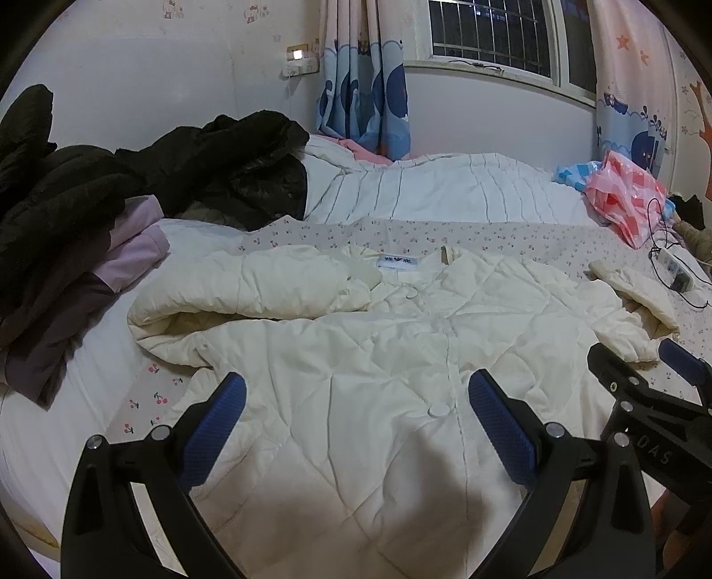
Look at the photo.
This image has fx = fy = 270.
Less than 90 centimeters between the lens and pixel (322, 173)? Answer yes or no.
yes

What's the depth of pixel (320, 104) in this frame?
About 79.6 centimeters from the camera.

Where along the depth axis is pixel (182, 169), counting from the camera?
Estimated at 46.1 centimeters.

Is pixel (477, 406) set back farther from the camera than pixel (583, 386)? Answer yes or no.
no

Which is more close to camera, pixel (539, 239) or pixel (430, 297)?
Pixel (430, 297) sits closer.

